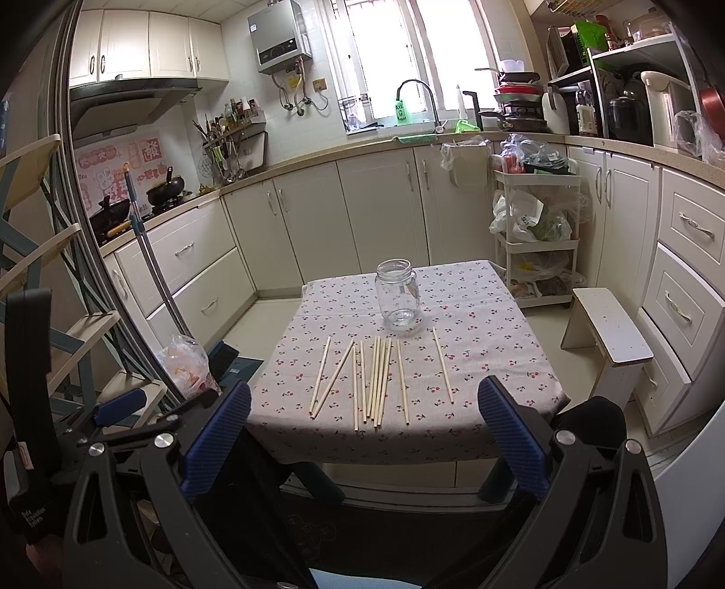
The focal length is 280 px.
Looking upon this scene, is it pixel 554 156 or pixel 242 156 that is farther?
pixel 242 156

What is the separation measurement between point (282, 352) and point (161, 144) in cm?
198.5

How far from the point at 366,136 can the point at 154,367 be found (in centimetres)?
172.1

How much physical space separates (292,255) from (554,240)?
1.357 m

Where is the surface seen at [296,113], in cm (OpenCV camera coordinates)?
(-46.9, -131.0, 155.7)

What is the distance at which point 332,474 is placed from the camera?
70.6 centimetres

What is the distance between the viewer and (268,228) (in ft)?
4.892

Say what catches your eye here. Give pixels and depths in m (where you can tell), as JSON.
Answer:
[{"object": "empty clear glass jar", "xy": [398, 295]}, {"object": "cherry-print cloth", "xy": [476, 317], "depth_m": 0.528}, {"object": "tiered cart", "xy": [535, 236], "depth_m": 0.959}, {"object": "white stool", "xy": [607, 335]}]

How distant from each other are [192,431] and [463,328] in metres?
0.502

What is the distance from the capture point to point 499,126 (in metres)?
1.029

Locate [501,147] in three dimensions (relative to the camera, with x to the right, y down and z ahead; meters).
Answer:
(0.568, -0.645, 0.923)

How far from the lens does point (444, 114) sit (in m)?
1.465

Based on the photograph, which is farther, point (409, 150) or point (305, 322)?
point (409, 150)

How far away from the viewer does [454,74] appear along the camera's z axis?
4.240 feet

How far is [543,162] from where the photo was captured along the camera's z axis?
32.01 inches

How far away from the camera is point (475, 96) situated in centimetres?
118.0

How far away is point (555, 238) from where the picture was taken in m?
0.913

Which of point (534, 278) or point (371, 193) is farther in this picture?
point (371, 193)
